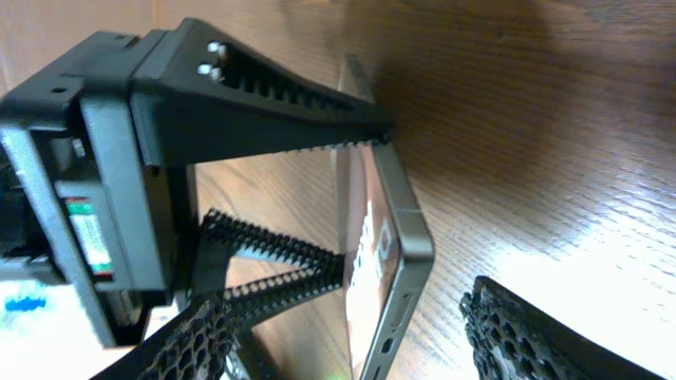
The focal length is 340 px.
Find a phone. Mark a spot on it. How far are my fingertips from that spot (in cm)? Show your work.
Where the fingertips would meet: at (334, 314), depth: about 9.5 cm
Phone: at (386, 244), depth: about 9.0 cm
Forward = object depth - fingertip depth = 9.0 - 9.5 = -0.5 cm
Right of the fingertips: about 1.4 cm
Down from the fingertips: about -2.0 cm
Distance = sqrt(forward^2 + right^2 + down^2) = sqrt((-0.5)^2 + 1.4^2 + (-2.0)^2) = 2.5 cm
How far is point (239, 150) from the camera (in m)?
0.090
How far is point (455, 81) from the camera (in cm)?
16.9
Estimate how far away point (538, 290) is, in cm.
15.0
